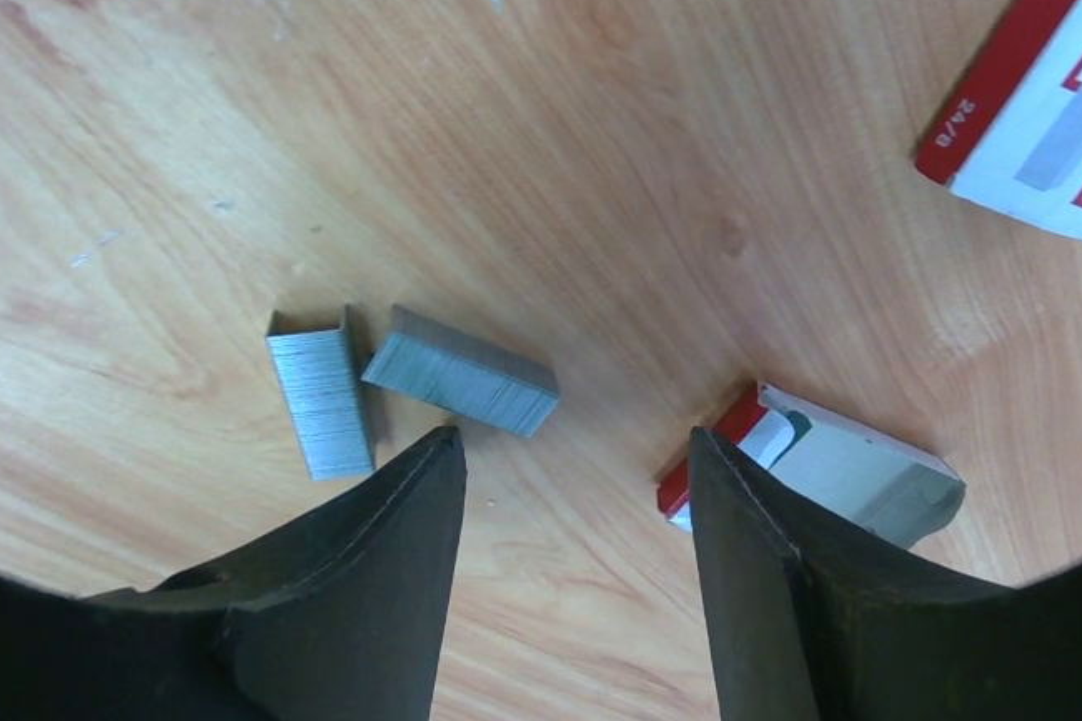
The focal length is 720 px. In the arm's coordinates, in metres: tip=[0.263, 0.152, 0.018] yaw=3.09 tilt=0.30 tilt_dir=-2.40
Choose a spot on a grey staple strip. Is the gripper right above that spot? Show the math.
Grey staple strip: at (312, 353)
Spot straight below the gripper: (543, 425)
Offset right in the picture ≈ -0.041 m
Offset up in the picture ≈ 0.032 m
Picture right, in the arm's axes = (cos(yaw), sin(yaw)) = (cos(3.09), sin(3.09)) = (-0.999, 0.052)
Picture up, in the arm's axes = (-sin(yaw), cos(yaw)) = (-0.052, -0.999)
Move = offset right × picture right + offset up × picture up = -0.041 × (-0.999, 0.052) + 0.032 × (-0.052, -0.999) = (0.039, -0.034) m
Goal = tip + move = (0.263, 0.152) + (0.039, -0.034) = (0.302, 0.118) m
Length of the move = √(0.039² + (-0.034)²) = 0.052 m
Lined up (within 0.02 m)? 0.052 ≥ 0.02, so no
